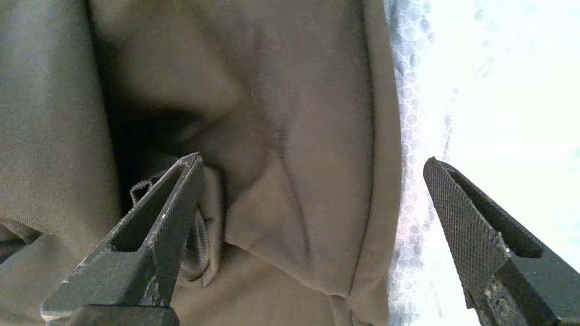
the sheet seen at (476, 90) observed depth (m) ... 0.151
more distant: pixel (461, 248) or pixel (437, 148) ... pixel (437, 148)
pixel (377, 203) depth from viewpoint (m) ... 0.152
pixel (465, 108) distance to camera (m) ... 0.156
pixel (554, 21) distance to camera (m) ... 0.131
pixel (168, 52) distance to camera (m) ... 0.161
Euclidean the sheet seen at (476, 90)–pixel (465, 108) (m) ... 0.010
